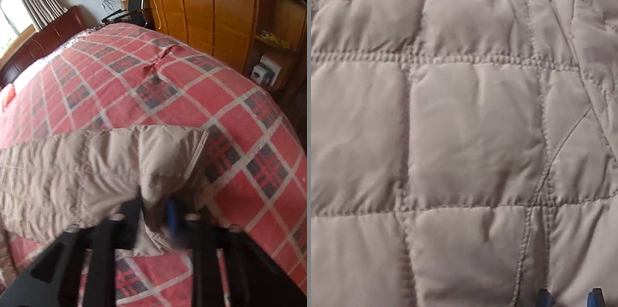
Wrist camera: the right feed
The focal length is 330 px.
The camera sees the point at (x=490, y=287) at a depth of 0.106 metres.
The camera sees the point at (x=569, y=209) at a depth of 0.126 metres.
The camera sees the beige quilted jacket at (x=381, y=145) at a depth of 0.121 metres.
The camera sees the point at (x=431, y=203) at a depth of 0.115 metres.
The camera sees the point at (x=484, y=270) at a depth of 0.108 metres.
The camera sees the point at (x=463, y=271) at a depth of 0.106 metres.
